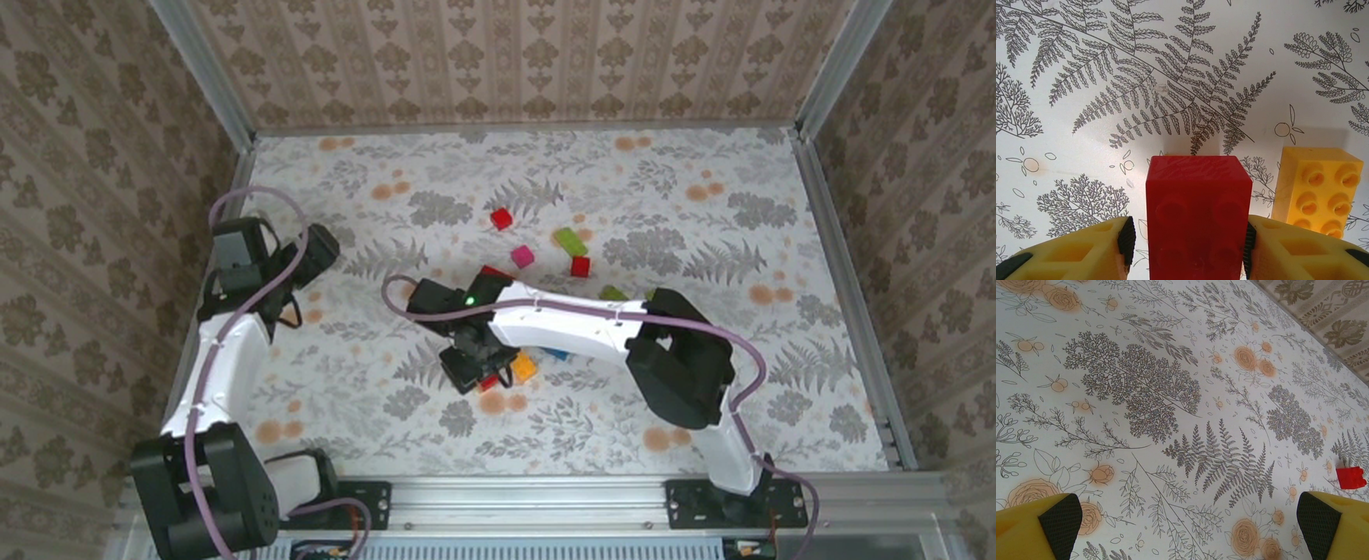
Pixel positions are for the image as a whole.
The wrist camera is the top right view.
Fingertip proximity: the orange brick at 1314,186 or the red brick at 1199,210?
The red brick

